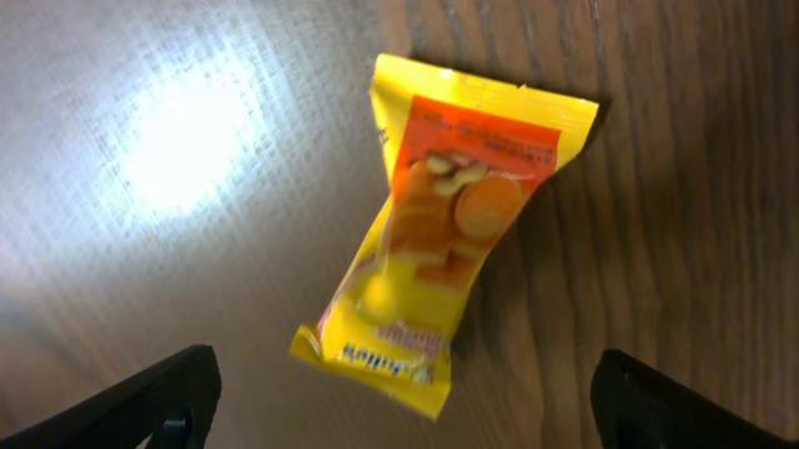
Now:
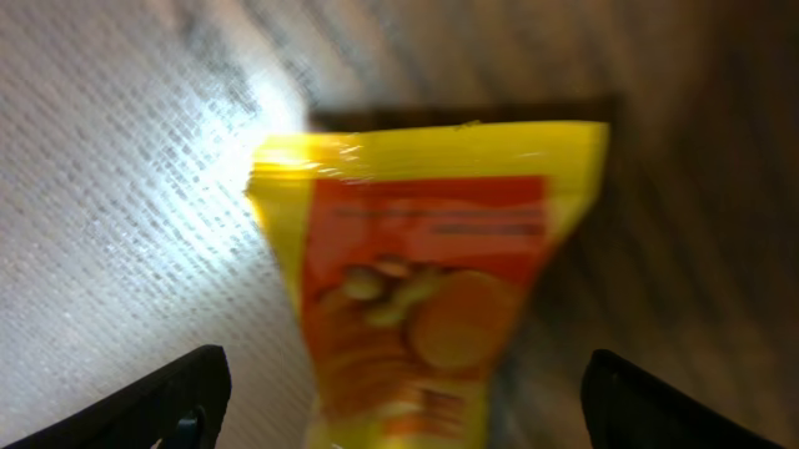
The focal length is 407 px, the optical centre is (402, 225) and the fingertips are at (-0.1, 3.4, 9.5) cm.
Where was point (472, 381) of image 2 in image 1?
[483, 248]
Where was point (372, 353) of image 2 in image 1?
[430, 211]
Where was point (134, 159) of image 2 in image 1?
[267, 52]
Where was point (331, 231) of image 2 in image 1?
[422, 127]
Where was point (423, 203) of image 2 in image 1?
[483, 127]
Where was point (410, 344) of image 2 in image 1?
[454, 212]
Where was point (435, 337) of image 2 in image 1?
[470, 211]
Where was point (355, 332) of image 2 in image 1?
[425, 193]
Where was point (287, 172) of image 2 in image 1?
[400, 82]
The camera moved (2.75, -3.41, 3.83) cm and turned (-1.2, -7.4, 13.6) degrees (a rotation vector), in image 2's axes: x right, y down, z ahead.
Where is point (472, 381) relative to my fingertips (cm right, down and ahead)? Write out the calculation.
Same point in image 1: (483, 248)
Lens distortion: small
With the camera's turn undone = (483, 248) rotated by (1.2, 7.4, -13.6) degrees = (541, 213)
Disparity in y = 213 - 381 = -168 px
Pixels from centre = 213 - 225 = -12 px
Depth = (focal length × move down - pixels from centre × move ahead) / disparity = (407 × (-3.41) - (-12) × 3.83) / (-168) = (-1387.87 - (-45.96)) / (-168) = -1341.91 / (-168) = 8.0 cm
Right of the camera = (x - centre x) × depth / focal length = (472 - 402) × 8.0 / 407 = 1.4 cm
Down from the camera = (y - centre y) × depth / focal length = (381 - 225) × 8.0 / 407 = 3.1 cm
Offset = (right, down, depth) - fingertips = (1.4, 3.1, 8.0) - (-0.1, 3.4, 9.5) = (1.5, -0.3, -1.5) cm
Between the fingers? yes
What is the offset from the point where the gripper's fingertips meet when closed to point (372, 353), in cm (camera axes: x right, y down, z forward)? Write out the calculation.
Same point in image 1: (430, 211)
Lens distortion: small
With the camera's turn undone = (430, 211) rotated by (1.2, 7.4, -13.6) degrees = (478, 190)
Disparity in y = 190 - 353 = -163 px
Pixels from centre = 190 - 225 = -35 px
Depth = (focal length × move down - pixels from centre × move ahead) / disparity = (407 × (-3.41) - (-35) × 3.83) / (-163) = (-1387.87 - (-134.05)) / (-163) = -1253.82 / (-163) = 7.7 cm
Right of the camera = (x - centre x) × depth / focal length = (372 - 402) × 7.7 / 407 = -0.6 cm
Down from the camera = (y - centre y) × depth / focal length = (353 - 225) × 7.7 / 407 = 2.4 cm
Offset = (right, down, depth) - fingertips = (-0.6, 2.4, 7.7) - (-0.1, 3.4, 9.5) = (-0.5, -1.0, -1.8) cm
Between the fingers? maybe
